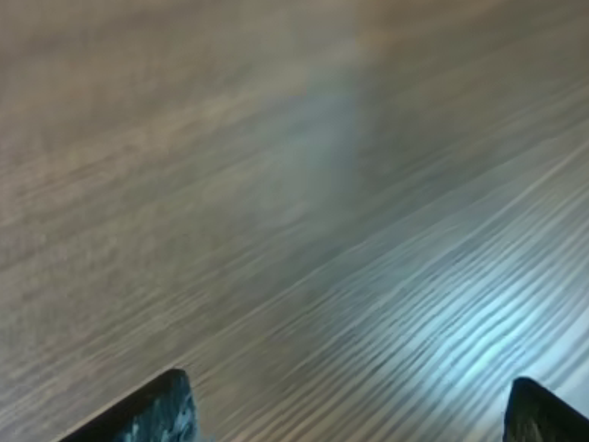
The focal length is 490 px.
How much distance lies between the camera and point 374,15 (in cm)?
27.7

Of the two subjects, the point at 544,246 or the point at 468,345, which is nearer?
the point at 468,345

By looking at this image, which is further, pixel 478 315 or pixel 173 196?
pixel 478 315

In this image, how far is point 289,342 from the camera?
242mm

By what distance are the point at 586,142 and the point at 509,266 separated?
13.1cm

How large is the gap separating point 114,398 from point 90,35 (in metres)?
0.15

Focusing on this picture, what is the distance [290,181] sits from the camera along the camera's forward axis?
24.8 cm

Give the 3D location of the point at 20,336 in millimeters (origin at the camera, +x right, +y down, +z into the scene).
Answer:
(-102, 43, 197)

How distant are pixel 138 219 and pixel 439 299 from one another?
17.1 centimetres

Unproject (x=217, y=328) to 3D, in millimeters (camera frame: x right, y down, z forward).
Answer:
(-34, 49, 228)

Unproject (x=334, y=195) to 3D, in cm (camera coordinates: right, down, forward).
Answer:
(2.2, -1.3, 25.8)

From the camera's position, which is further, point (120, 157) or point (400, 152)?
point (400, 152)

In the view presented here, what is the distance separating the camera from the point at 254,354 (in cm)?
23.4

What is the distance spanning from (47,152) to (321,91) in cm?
12.9

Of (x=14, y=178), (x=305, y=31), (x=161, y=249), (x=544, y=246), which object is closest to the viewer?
(x=14, y=178)

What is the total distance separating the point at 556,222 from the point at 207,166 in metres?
0.25

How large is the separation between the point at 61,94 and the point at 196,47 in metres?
0.06

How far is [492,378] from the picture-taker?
296 millimetres

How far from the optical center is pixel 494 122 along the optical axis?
31.2 cm

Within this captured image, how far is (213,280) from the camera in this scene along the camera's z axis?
0.23 metres

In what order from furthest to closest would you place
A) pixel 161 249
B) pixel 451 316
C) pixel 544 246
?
pixel 544 246
pixel 451 316
pixel 161 249

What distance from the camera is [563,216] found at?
336mm

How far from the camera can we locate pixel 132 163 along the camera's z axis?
0.22 meters
